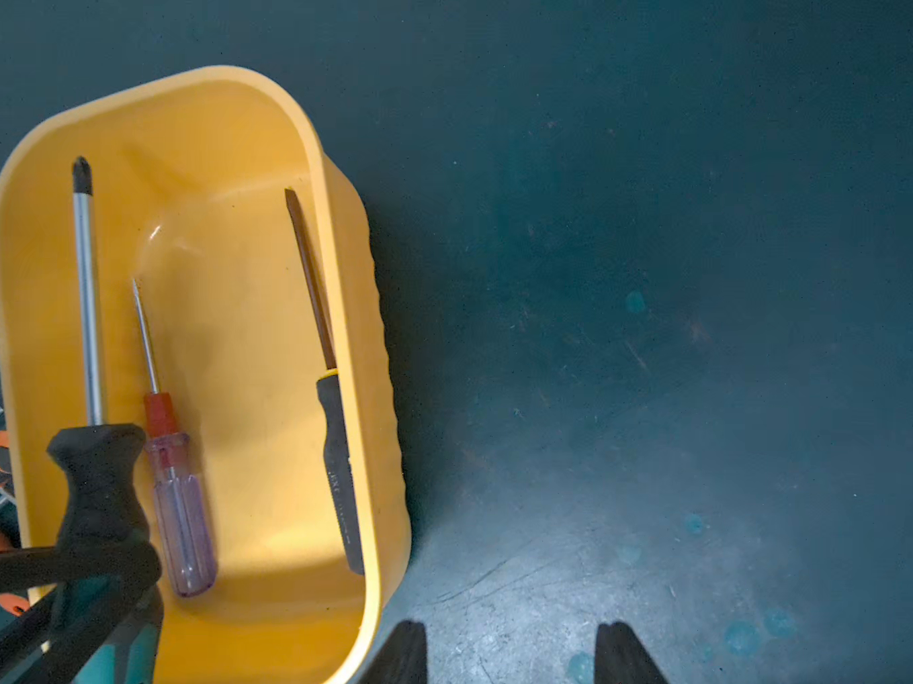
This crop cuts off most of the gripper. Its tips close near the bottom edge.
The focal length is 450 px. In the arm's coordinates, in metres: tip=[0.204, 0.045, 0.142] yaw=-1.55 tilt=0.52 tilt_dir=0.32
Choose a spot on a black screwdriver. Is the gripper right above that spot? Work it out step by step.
Black screwdriver: pixel (336, 471)
Spot straight below the gripper: (546, 513)
Gap right in the image ≈ -0.101 m
Gap up in the image ≈ 0.021 m
Image right, in the arm's axes = (cos(yaw), sin(yaw)) = (cos(-1.55), sin(-1.55)) = (0.021, -1.000)
Image up, in the arm's axes = (-sin(yaw), cos(yaw)) = (1.000, 0.021)
Move = gap right × image right + gap up × image up = -0.101 × (0.021, -1.000) + 0.021 × (1.000, 0.021) = (0.019, 0.101) m
New position = tip + move = (0.204, 0.045) + (0.019, 0.101) = (0.223, 0.146) m
Distance to move = √(0.019² + 0.101²) = 0.103 m
Lined up (within 0.02 m)? 0.103 ≥ 0.02, so no
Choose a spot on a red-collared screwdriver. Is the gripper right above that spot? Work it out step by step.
Red-collared screwdriver: pixel (180, 496)
Spot straight below the gripper: (546, 513)
Gap right in the image ≈ -0.199 m
Gap up in the image ≈ 0.004 m
Image right, in the arm's axes = (cos(yaw), sin(yaw)) = (cos(-1.55), sin(-1.55)) = (0.021, -1.000)
Image up, in the arm's axes = (-sin(yaw), cos(yaw)) = (1.000, 0.021)
Move = gap right × image right + gap up × image up = -0.199 × (0.021, -1.000) + 0.004 × (1.000, 0.021) = (0.000, 0.199) m
New position = tip + move = (0.204, 0.045) + (0.000, 0.199) = (0.204, 0.244) m
Distance to move = √(0.000² + 0.199²) = 0.199 m
Lined up (within 0.02 m)? 0.199 ≥ 0.02, so no
